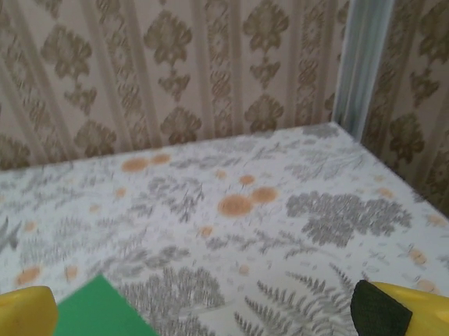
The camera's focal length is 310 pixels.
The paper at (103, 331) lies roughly 20.5 centimetres from the fingertips.
